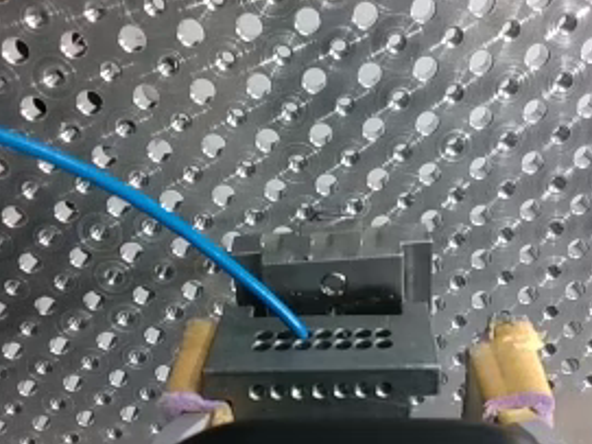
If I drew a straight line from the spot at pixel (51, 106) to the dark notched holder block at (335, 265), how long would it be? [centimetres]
Around 16.0 centimeters.
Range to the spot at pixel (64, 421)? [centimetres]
About 30.6 centimeters.
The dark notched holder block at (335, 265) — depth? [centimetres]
Roughly 12.5 centimeters.
